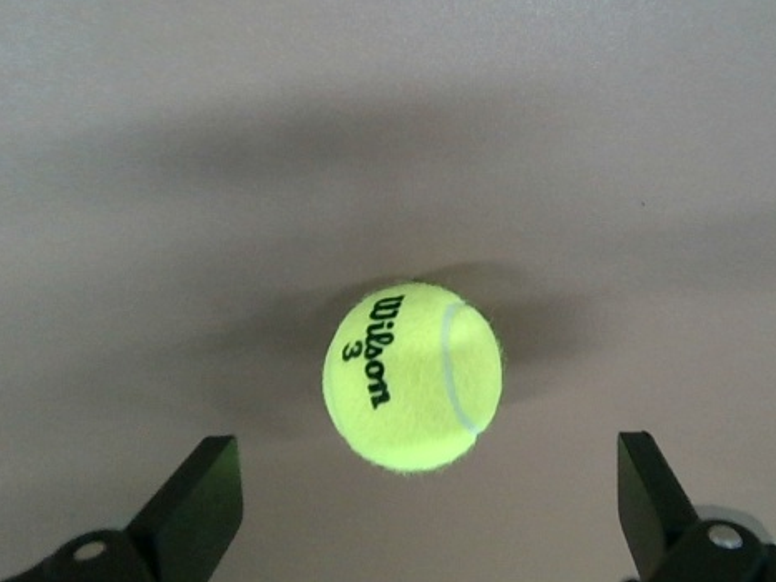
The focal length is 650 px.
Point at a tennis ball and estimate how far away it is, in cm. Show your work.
Position in the image: (411, 381)
Opposite edges: (371, 461), (454, 294)
Size in the image = √((454 - 371)² + (461 - 294)²) = 186 px
Physical size ≈ 6.8 cm
Distance from the camera = focal length · physical size / size in the image = 650 · 6.8 / 186 = 23.8 cm
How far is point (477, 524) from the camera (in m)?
0.307
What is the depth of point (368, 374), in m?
0.225
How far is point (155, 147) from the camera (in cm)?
25.4
